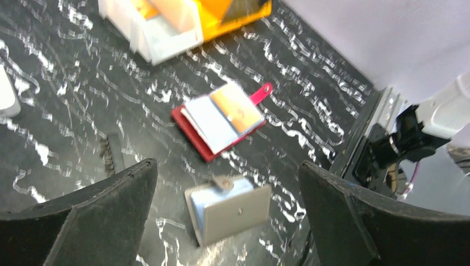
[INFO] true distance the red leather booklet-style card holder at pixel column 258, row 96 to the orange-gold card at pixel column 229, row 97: 79 millimetres
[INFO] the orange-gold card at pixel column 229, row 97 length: 91 millimetres
